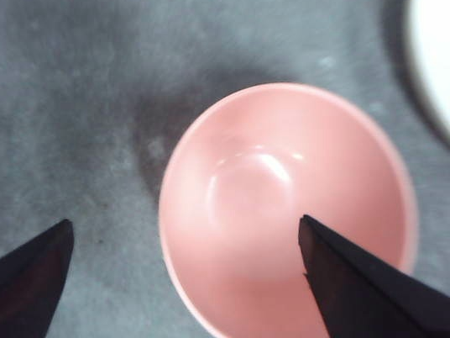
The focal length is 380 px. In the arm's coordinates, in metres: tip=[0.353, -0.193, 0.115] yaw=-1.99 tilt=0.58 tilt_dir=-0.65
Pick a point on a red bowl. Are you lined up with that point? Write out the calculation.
Red bowl: pixel (286, 203)
Spot straight below the gripper: (175, 225)
Gap right in the image ≈ 0.070 m
Gap up in the image ≈ 0.010 m
Image right, in the arm's axes = (cos(yaw), sin(yaw)) = (cos(-1.99), sin(-1.99)) = (-0.407, -0.913)
Image up, in the arm's axes = (-sin(yaw), cos(yaw)) = (0.913, -0.407)
Move = gap right * image right + gap up * image up = 0.070 * (-0.407, -0.913) + 0.010 * (0.913, -0.407) = (-0.019, -0.068) m
New position = tip + move = (0.353, -0.193) + (-0.019, -0.068) = (0.334, -0.261) m
Distance to move = sqrt((-0.019)^2 + (-0.068)^2) = 0.071 m
Lined up (within 0.02 m)? 0.071 >= 0.02, so no
